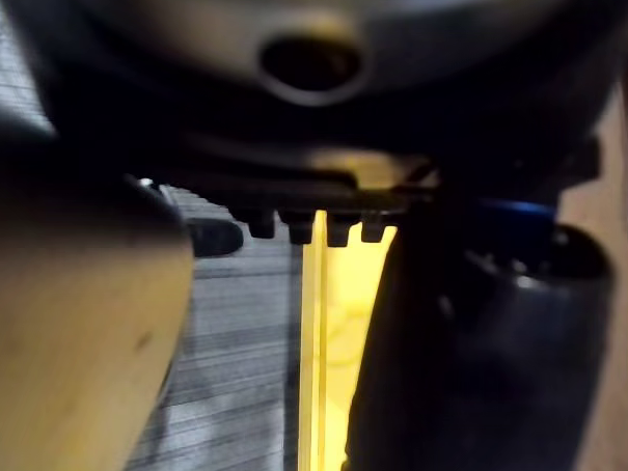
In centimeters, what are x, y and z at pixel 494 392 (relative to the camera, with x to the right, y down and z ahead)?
(2.8, 2.5, 4.7)

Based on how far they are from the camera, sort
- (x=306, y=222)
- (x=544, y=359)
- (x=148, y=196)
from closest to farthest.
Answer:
(x=544, y=359), (x=148, y=196), (x=306, y=222)

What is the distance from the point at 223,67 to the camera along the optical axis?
4.6cm

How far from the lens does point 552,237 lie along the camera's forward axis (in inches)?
2.16

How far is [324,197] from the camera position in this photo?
73mm

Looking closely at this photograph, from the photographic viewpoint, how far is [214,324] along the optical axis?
58.8 cm

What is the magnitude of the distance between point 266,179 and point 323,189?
0.042 ft

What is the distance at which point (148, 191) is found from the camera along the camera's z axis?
0.294 feet

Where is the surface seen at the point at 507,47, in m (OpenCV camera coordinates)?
(0.025, -0.025, 0.041)

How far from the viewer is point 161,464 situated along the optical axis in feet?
1.833

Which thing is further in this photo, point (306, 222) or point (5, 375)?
point (306, 222)

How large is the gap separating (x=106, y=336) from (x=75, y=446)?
0.071ft

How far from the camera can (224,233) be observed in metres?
0.578

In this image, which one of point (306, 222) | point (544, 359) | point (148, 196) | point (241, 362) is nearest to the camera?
point (544, 359)

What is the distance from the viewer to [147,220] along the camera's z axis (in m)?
0.083

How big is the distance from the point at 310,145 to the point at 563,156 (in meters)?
0.045

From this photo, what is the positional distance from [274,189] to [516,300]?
51 millimetres

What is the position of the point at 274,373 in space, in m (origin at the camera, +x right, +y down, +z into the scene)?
(-0.081, 0.286, 0.633)

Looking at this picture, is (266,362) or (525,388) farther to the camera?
(266,362)

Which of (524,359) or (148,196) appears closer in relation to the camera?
(524,359)

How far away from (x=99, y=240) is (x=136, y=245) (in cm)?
1.1

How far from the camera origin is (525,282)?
4.4cm

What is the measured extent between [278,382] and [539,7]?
0.694 metres
